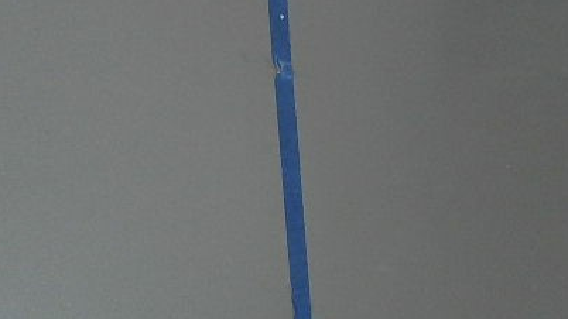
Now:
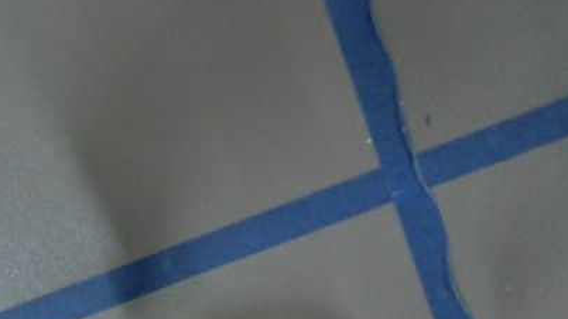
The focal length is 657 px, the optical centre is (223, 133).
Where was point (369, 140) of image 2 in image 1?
out of view
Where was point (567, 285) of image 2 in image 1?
out of view
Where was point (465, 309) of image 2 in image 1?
out of view
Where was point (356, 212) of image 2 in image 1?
out of view
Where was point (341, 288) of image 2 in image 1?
out of view
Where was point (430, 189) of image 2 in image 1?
out of view
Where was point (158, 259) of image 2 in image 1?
out of view
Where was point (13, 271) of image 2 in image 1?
out of view
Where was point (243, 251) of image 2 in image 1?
out of view
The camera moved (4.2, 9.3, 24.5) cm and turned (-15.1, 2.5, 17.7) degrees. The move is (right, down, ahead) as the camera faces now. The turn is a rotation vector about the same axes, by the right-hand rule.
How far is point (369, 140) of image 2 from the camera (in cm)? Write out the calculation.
In image 1: out of view, so can't triangulate
Depth by eye ≈ 16.7 cm
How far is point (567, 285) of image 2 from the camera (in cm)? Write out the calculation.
In image 1: out of view, so can't triangulate
Depth by eye ≈ 18.3 cm
